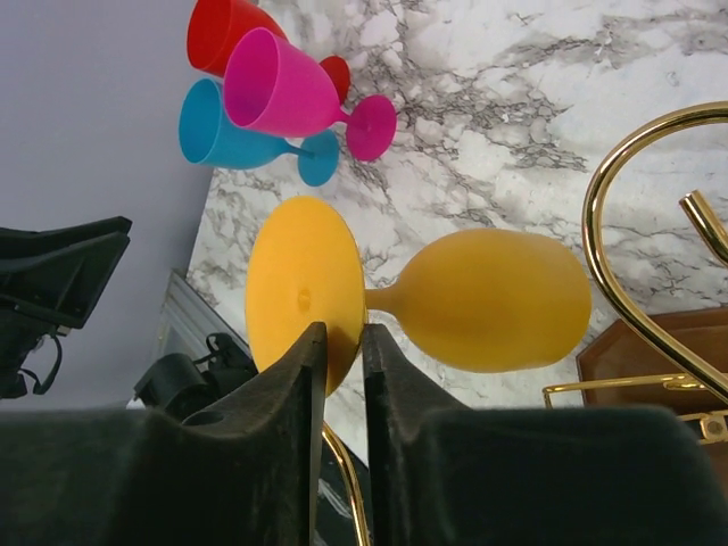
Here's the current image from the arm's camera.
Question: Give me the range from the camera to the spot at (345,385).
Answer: approx. 53.2 cm

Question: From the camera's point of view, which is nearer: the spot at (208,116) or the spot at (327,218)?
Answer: the spot at (327,218)

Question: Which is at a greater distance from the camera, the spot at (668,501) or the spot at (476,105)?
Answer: the spot at (476,105)

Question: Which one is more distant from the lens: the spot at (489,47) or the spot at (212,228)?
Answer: the spot at (212,228)

